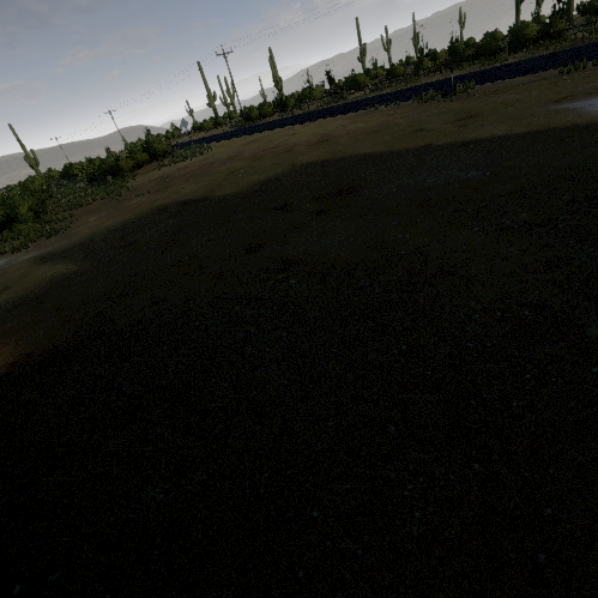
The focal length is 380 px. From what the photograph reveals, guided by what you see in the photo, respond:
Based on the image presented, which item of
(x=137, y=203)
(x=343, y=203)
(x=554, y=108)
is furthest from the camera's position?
(x=137, y=203)

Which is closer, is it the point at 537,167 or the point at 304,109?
the point at 537,167

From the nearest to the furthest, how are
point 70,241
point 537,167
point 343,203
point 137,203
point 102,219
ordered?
point 537,167 → point 343,203 → point 70,241 → point 102,219 → point 137,203

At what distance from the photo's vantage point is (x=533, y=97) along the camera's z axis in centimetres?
1313

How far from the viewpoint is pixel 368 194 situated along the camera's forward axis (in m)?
9.07

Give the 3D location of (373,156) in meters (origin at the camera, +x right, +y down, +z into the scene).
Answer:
(2.42, -4.60, 12.63)

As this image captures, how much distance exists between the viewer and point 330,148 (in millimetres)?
16476

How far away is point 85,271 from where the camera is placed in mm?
10366

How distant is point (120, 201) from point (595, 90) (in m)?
21.1

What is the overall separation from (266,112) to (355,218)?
146 ft

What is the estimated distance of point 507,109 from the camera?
12797 millimetres

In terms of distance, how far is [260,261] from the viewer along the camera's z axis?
729cm

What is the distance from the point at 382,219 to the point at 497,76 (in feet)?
59.7

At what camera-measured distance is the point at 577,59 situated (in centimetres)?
1715

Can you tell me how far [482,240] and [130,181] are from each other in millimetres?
29238

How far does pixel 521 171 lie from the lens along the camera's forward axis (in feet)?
23.9

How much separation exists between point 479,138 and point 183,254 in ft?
27.8

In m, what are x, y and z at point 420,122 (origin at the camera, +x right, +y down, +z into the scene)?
(4.79, -6.92, 15.38)

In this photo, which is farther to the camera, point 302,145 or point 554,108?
point 302,145

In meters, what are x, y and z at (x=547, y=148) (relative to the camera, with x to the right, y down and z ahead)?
(5.29, -3.21, 8.16)

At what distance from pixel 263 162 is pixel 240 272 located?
12.9 meters

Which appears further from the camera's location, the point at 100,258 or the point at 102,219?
the point at 102,219

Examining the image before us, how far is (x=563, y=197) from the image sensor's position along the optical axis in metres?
5.85
